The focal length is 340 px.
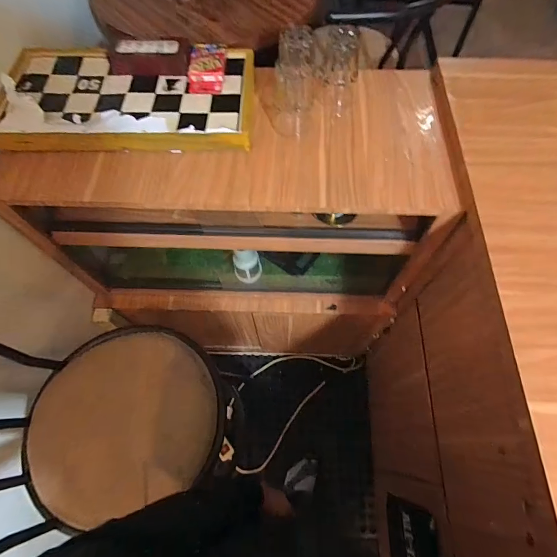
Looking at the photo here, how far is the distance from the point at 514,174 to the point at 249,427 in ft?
4.107

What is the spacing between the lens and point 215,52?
2.361 ft

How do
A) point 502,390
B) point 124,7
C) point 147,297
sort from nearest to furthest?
point 502,390
point 124,7
point 147,297

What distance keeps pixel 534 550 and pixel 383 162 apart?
63.5 centimetres

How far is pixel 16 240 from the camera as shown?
2.366 feet

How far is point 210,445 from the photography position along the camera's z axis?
67.1 cm

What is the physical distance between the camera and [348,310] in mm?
1039

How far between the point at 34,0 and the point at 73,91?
0.728 feet

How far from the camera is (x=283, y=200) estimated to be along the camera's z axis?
2.090 ft

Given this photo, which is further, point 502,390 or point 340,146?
point 340,146

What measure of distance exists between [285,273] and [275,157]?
44.2cm

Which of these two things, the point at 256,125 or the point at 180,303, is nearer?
the point at 256,125

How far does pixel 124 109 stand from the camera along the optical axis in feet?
2.236

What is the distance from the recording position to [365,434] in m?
1.311

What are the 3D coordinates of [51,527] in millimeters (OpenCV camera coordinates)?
(-406, 446, 626)

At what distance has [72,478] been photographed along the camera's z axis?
2.073 ft

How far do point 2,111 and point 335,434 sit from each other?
1.363 metres

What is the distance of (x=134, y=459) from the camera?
0.647 metres

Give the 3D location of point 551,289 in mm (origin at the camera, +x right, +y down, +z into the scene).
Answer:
(416, 16, 509)

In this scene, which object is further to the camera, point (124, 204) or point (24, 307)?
point (24, 307)

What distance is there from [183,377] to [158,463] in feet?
0.515

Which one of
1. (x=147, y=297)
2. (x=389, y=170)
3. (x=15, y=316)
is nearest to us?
(x=389, y=170)

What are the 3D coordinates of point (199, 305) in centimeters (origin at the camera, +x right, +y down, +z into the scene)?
(-23.8, 8.1, 104.5)
